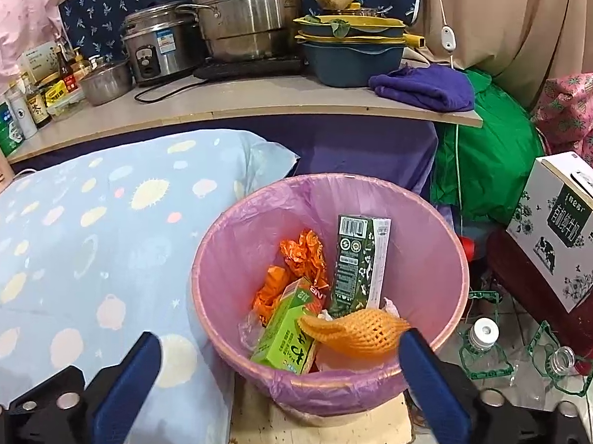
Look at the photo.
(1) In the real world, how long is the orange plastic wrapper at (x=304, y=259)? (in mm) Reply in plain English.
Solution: The real-world length of the orange plastic wrapper at (x=304, y=259) comes to approximately 66 mm.
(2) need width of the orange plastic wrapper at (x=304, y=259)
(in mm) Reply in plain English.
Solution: The true width of the orange plastic wrapper at (x=304, y=259) is 46 mm.
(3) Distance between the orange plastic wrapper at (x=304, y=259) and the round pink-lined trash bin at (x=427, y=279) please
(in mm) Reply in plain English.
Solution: A string stretched from the orange plastic wrapper at (x=304, y=259) to the round pink-lined trash bin at (x=427, y=279) would measure 150 mm.
